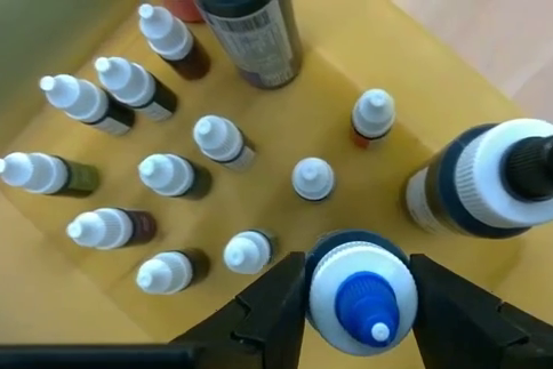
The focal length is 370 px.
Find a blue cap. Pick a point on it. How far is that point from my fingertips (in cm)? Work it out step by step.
Where the fingertips would meet: at (363, 273), depth ≈ 11.0 cm
Blue cap: at (361, 299), depth ≈ 7.9 cm
Ahead = object depth - fingertip depth = 7.9 - 11.0 = -3.1 cm
Right of the fingertips ≈ -0.3 cm
Down from the fingertips ≈ 0.0 cm
Distance = √(ahead² + right² + down²) = √((-3.1)² + (-0.3)² + 0.0²) = 3.1 cm
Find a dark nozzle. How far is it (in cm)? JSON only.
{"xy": [539, 167], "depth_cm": 8.0}
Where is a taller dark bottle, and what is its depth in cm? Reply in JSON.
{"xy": [253, 40], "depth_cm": 13.9}
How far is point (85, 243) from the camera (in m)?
0.151
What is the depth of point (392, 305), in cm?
8.0
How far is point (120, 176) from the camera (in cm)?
19.4
